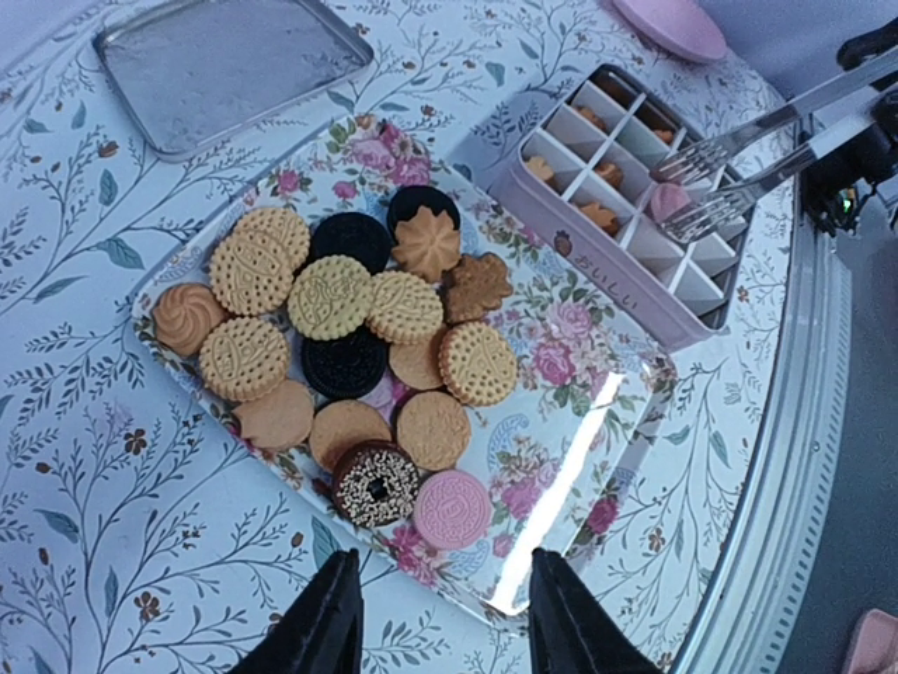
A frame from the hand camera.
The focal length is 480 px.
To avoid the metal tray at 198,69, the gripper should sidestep right.
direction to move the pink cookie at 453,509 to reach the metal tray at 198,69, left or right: left
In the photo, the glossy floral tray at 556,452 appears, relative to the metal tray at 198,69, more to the right.
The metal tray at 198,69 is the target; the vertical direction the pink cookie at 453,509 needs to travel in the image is up.
